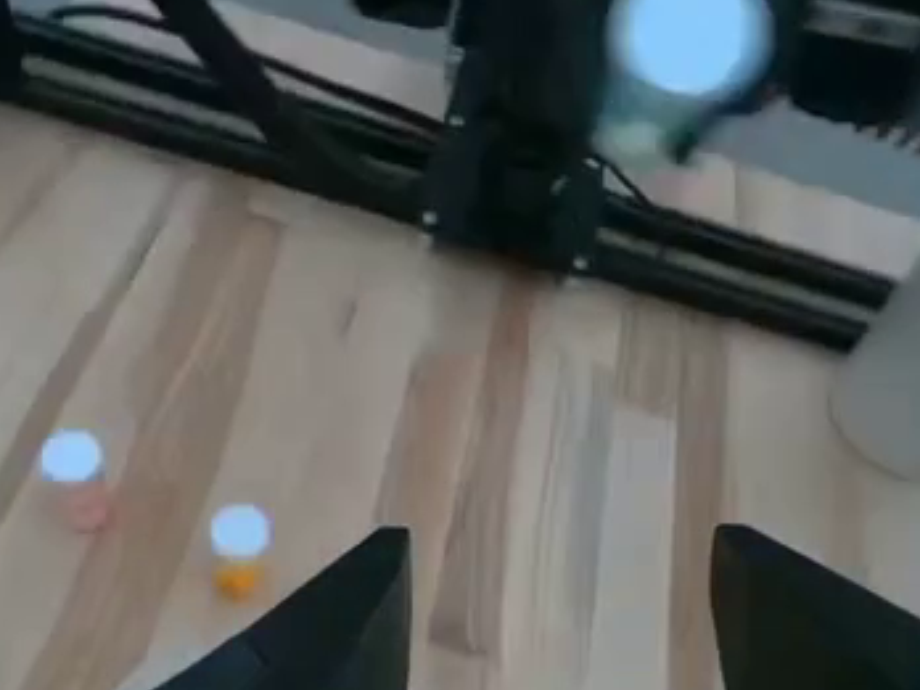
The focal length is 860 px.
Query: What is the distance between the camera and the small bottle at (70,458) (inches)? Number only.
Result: 15.1
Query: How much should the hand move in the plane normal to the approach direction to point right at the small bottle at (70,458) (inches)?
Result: 7.2 to the left, then 3.9 down
